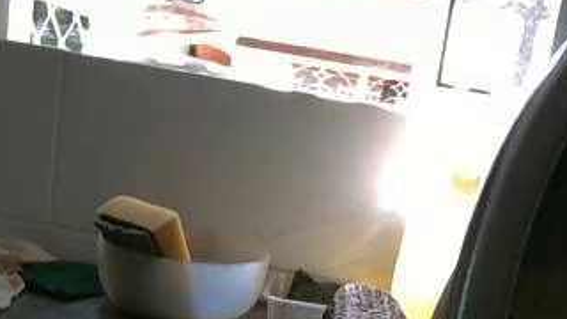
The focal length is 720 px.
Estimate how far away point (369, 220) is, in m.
0.646
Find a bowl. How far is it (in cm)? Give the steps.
Location: (213, 289)
Opposite edges: (101, 278), (262, 288)
Size in pixels = √((262 - 101)² + (288 - 278)²) = 161 px
True size ≈ 12.5 cm
Depth = focal length × true size / size in pixels = 720 × 12.5 / 161 = 55.9 cm
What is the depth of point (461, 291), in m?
0.071
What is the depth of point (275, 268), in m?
0.656
